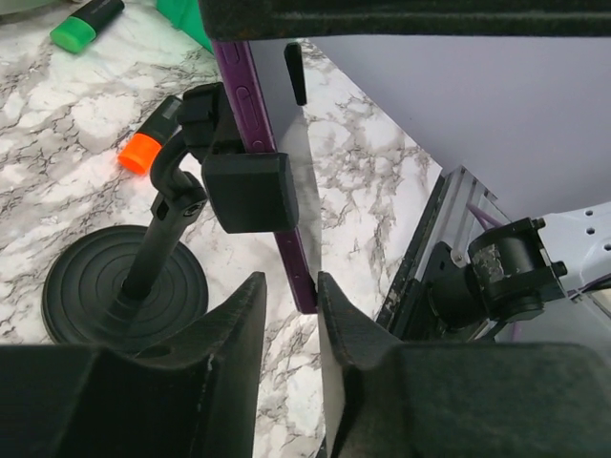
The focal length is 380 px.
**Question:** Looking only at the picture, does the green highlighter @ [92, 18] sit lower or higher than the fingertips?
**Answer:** The green highlighter @ [92, 18] is higher in the picture.

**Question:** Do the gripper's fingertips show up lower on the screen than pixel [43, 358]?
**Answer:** No.

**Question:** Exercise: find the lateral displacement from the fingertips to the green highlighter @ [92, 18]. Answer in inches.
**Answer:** It's 8.3 in to the left.

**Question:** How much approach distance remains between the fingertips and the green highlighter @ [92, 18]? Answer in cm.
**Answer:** Something like 32.2 cm.

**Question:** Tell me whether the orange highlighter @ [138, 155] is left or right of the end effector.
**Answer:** Left, as far as I can tell.

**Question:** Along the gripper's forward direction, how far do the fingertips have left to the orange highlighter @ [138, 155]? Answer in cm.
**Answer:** About 17.9 cm along the axis.

